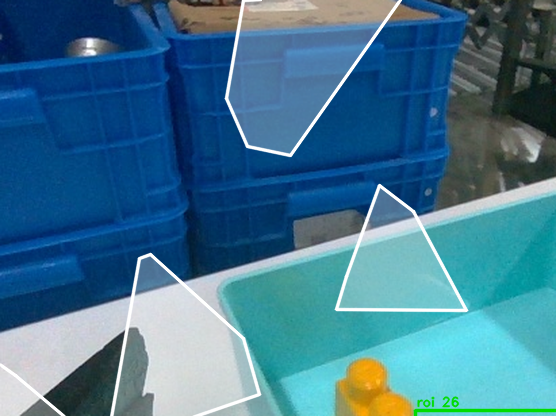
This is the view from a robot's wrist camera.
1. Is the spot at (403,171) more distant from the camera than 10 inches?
Yes.
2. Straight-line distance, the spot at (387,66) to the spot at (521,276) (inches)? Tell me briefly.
Somewhere around 10.2 inches.
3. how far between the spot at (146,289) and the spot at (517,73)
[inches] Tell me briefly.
55.5 inches or so.
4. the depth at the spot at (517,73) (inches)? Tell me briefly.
Maybe 62.5 inches.
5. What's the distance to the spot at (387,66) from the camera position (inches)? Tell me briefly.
Around 22.8 inches.
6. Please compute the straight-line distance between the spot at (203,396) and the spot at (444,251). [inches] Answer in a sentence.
I get 8.3 inches.
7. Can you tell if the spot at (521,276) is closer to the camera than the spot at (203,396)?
No.
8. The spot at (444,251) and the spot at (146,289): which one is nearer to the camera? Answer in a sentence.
It looks like the spot at (444,251) is nearer.
